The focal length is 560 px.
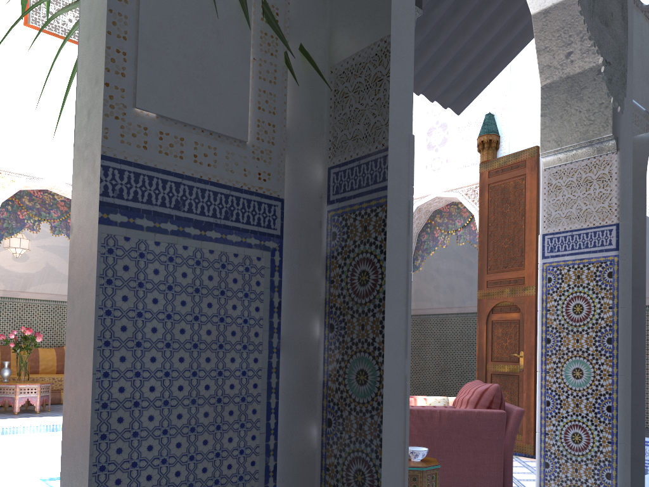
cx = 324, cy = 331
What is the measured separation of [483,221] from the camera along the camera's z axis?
4.87m

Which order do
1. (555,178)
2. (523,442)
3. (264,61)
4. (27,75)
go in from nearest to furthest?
(264,61)
(555,178)
(523,442)
(27,75)

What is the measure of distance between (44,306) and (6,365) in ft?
5.40

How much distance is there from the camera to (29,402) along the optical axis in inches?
260

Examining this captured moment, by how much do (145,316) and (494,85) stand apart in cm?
478

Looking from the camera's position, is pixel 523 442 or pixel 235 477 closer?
pixel 235 477

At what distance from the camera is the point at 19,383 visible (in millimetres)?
5831

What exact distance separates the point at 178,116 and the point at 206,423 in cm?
63

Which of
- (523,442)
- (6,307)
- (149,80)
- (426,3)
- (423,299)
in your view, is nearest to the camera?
(149,80)

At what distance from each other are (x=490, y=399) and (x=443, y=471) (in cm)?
47

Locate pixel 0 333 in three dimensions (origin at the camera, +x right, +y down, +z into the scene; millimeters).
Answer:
(-4087, 25, 7013)

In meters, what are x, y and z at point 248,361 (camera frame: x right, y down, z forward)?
(-0.17, 0.07, 1.24)

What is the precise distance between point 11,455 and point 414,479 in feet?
10.2

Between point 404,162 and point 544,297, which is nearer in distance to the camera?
point 404,162

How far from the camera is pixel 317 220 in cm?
139

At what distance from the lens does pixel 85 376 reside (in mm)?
901

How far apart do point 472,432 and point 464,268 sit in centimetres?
519

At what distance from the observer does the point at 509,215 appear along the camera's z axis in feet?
15.3

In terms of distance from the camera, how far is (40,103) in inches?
205

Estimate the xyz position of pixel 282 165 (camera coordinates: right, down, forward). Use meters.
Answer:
(-0.10, -0.39, 1.31)

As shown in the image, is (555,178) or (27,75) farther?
(27,75)

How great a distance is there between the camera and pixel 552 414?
2.04m

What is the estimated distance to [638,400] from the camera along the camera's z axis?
2.39 metres
